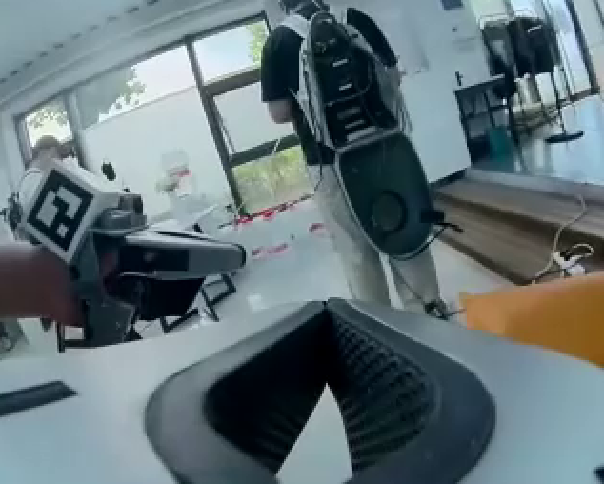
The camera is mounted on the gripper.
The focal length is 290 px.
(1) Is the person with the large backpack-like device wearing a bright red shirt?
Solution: No, that person is wearing a dark shirt.
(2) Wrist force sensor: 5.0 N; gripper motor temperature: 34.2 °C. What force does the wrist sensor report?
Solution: The wrist force sensor reports 5.0 N.
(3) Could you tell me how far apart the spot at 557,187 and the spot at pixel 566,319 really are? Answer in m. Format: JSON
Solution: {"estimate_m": 1.47}
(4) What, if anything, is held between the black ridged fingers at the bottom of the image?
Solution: Nothing
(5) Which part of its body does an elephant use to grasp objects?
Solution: Its trunk
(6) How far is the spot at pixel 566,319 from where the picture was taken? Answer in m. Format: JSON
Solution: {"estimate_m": 0.57}
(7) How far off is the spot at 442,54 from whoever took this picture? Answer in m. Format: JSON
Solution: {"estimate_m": 2.58}
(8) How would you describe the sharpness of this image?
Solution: Somewhat soft and blurry
